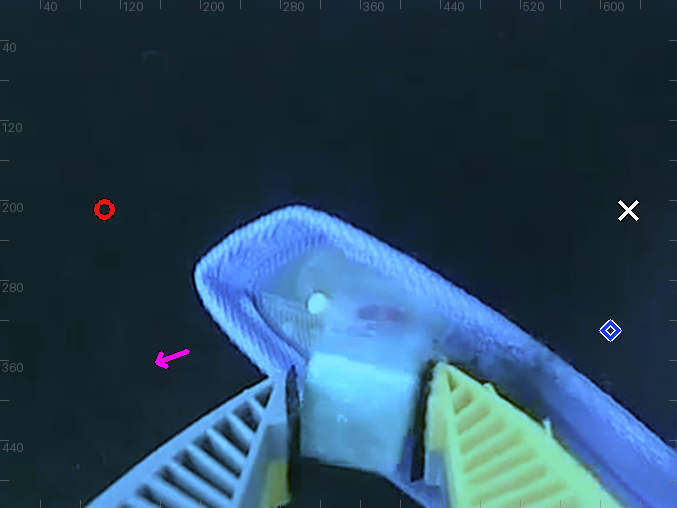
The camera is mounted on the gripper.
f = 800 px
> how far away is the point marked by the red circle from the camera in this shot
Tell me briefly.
Approximately 42.2 cm.
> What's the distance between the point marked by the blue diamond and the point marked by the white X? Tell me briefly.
My estimate is 6.5 cm.
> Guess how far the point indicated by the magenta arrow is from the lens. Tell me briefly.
It's about 37.5 cm away.
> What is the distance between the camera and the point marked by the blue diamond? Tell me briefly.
Roughly 35.4 cm.
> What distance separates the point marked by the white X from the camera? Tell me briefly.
Depth: 38.3 cm.
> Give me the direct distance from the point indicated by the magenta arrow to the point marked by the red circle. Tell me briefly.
approx 9.4 cm
